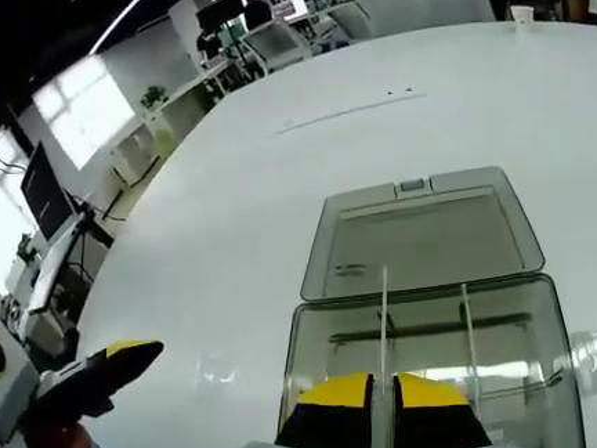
the point at (408, 246) z distance from camera:
0.212 meters
camera depth of the guide fixture near (516, 364):
0.129 meters
camera-nearest of the point at (474, 89) and the point at (494, 199):
the point at (494, 199)
further back: the white table near (529, 101) or the small cup near (518, 14):
the small cup
estimated depth of the point at (154, 286):
0.400 meters
distance camera to the point at (592, 411):
0.077 meters
distance from camera to the point at (477, 245):
0.182 meters
lens-to-point at (586, 205) distance:
0.162 meters
